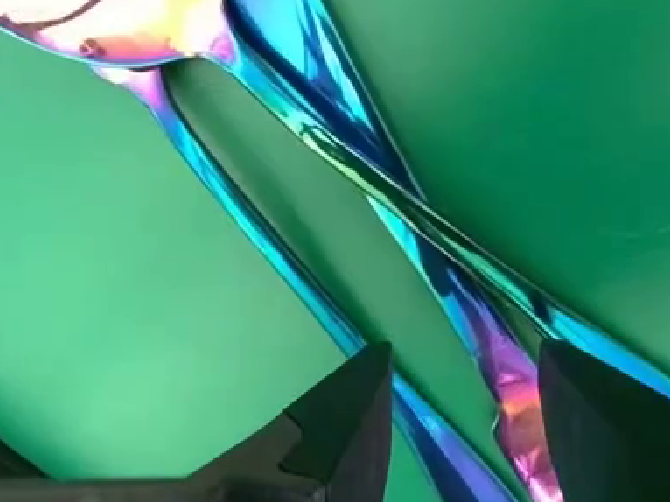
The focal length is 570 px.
As for pixel x=495, y=499 and pixel x=630, y=249, the farther away is pixel x=495, y=499.
From the lens, pixel x=126, y=473 is about 18.2 cm away.
The distance from the camera to pixel x=439, y=39 is 10.6 cm.
From pixel x=126, y=473 to pixel x=630, y=249 it is 15.9 cm.
The distance between the lens and pixel x=233, y=219 is 13.5 cm.
